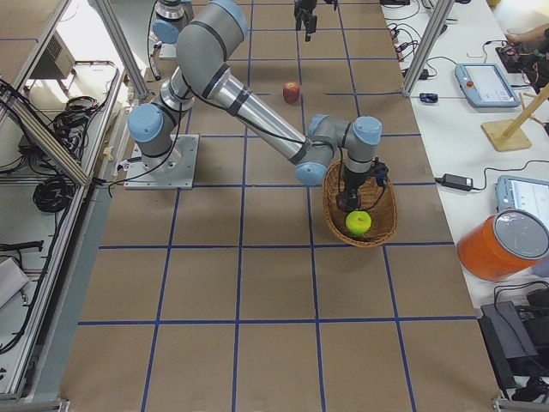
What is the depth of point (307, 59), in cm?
154.9
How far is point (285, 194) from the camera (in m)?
1.167
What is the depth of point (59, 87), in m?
2.387
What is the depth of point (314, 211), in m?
1.127
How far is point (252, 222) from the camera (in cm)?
110.8
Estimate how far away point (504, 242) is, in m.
0.925
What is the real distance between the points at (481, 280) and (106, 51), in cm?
166.2
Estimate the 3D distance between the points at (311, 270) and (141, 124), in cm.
72.5
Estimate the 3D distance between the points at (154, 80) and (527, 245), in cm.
155.6
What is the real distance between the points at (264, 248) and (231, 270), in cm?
13.1
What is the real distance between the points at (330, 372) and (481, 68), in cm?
160.9
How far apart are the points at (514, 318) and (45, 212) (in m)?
2.276
